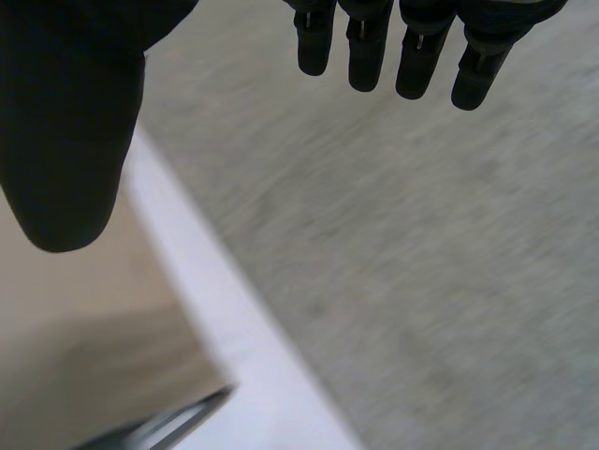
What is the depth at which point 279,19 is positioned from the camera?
0.63m

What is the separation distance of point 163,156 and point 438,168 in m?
0.48

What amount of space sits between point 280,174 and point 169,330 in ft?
1.04

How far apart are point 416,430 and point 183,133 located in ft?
2.01

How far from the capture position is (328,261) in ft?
1.90

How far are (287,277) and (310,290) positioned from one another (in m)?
0.04

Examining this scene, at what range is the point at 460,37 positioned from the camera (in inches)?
21.25

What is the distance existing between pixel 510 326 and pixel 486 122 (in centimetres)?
28.6

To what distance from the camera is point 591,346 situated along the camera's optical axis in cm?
47.0

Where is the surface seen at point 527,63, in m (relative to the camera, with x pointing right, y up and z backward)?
(0.324, 0.222, -0.512)

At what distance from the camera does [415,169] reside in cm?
54.8

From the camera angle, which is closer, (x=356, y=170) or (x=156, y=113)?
(x=356, y=170)

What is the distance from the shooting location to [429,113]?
54.7 cm

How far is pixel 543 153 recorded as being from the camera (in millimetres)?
499

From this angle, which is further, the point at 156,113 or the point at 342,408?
the point at 156,113

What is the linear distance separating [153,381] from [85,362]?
6.0cm

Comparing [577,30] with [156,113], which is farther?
[156,113]

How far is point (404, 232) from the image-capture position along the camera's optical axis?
0.55 metres

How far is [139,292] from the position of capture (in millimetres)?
380

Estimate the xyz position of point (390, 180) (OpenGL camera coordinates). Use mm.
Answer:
(143, 63, -558)

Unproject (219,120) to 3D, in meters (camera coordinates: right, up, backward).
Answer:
(-0.136, 0.179, -0.652)
